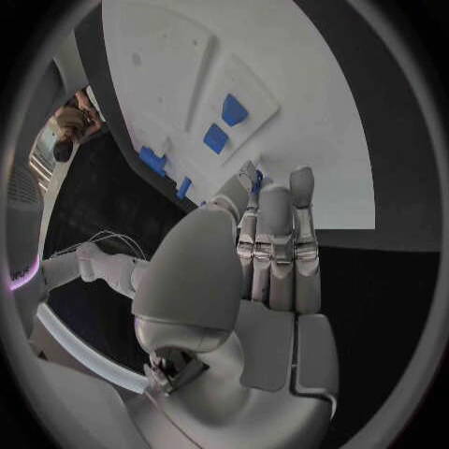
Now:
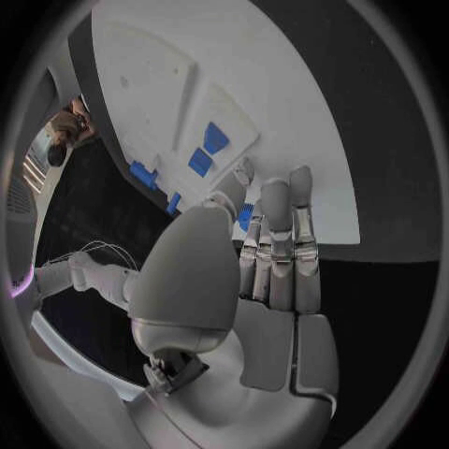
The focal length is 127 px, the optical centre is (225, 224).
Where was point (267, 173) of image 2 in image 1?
[286, 151]
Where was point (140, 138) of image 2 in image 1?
[151, 120]
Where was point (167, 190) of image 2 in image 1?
[177, 176]
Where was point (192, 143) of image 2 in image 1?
[207, 119]
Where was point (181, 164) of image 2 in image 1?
[194, 144]
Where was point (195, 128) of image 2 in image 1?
[212, 102]
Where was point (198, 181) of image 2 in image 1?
[211, 162]
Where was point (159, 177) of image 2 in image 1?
[169, 162]
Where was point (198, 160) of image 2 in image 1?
[213, 137]
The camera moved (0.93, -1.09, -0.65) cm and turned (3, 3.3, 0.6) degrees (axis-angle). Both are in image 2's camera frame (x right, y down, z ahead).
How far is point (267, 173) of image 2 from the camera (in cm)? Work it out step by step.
Match in image 1: (286, 151)
Lens distortion: too large to triangulate
Estimated depth ≈ 12.2 cm
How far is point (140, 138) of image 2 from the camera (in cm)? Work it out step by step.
Match in image 1: (151, 120)
Lens distortion: too large to triangulate
Estimated depth ≈ 16.5 cm
